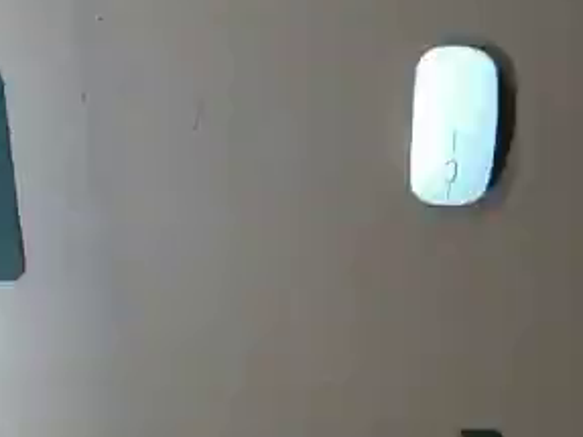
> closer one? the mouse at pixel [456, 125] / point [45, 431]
mouse at pixel [456, 125]
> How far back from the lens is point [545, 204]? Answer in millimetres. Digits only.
572
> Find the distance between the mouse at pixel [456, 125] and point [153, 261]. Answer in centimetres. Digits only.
24.3
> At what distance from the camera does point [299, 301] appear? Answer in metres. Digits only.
0.596
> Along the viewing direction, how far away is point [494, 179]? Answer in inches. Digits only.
22.4
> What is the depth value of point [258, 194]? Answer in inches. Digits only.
22.8
